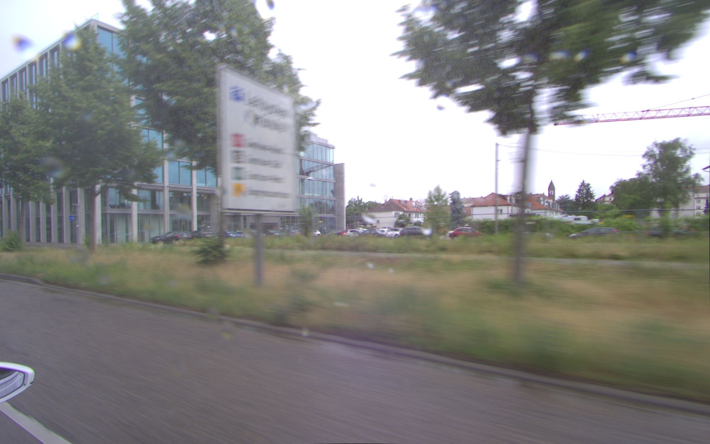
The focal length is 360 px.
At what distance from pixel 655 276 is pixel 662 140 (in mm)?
47916

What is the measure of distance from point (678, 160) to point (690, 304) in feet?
160

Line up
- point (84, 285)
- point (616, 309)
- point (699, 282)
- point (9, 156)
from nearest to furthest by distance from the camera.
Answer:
point (616, 309)
point (699, 282)
point (84, 285)
point (9, 156)

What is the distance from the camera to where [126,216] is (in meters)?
47.5

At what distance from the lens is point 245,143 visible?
809 cm

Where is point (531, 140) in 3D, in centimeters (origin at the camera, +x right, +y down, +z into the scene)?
(378, -182, 779)

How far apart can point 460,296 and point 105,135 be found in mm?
17223

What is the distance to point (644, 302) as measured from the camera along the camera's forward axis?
7.72 metres

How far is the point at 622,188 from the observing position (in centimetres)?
4906

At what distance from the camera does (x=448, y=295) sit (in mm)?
8018

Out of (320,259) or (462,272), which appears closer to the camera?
(462,272)

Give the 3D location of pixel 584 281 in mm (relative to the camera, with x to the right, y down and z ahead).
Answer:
(5877, 1304, 9322)

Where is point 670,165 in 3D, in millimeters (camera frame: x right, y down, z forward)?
(38327, -7374, 44153)

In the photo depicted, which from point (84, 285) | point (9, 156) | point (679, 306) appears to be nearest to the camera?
point (679, 306)

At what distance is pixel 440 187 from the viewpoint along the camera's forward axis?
3767cm

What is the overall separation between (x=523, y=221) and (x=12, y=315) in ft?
33.3

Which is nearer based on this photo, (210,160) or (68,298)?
(68,298)

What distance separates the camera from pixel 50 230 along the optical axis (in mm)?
53914

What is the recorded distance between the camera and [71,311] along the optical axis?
22.9 feet

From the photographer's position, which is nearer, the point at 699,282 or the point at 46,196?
the point at 699,282

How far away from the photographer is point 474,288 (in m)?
8.44

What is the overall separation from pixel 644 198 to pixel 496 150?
27.1 m

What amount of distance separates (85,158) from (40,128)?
2.16 m
